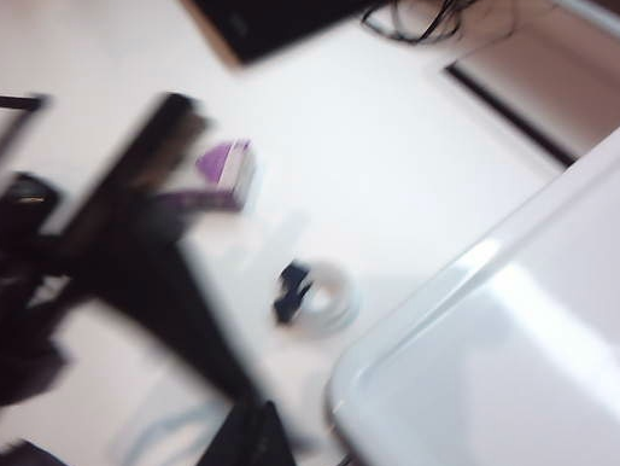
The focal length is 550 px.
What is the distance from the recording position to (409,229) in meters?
0.399

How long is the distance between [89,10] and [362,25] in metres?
0.376

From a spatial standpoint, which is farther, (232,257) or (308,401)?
(232,257)

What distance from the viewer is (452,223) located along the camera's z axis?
1.297 ft

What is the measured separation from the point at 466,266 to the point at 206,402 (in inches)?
8.65

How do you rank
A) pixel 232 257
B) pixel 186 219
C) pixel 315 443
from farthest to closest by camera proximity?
pixel 186 219
pixel 232 257
pixel 315 443

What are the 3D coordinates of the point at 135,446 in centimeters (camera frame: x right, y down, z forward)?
(-10.6, 12.9, 34.0)

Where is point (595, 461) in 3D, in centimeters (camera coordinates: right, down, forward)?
(7.5, 6.0, 14.8)

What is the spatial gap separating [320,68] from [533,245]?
1.286 ft

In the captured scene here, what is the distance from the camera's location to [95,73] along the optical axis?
60.9 cm

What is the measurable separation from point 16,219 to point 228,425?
10.7 centimetres

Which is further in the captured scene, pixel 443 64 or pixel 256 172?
pixel 443 64

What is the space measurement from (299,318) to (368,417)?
0.659 ft

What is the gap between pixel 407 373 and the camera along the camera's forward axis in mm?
171

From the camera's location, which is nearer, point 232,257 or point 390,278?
point 390,278

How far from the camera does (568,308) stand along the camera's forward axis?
0.572ft

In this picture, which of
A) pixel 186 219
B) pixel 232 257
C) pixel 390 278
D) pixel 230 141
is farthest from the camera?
pixel 230 141

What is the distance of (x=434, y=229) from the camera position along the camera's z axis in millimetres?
395

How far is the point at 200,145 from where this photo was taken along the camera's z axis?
456 mm

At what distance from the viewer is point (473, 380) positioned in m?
0.166

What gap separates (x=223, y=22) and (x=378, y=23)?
0.537 ft

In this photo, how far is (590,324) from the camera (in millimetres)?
170

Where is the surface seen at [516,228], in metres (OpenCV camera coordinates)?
(0.073, -0.002, 0.195)
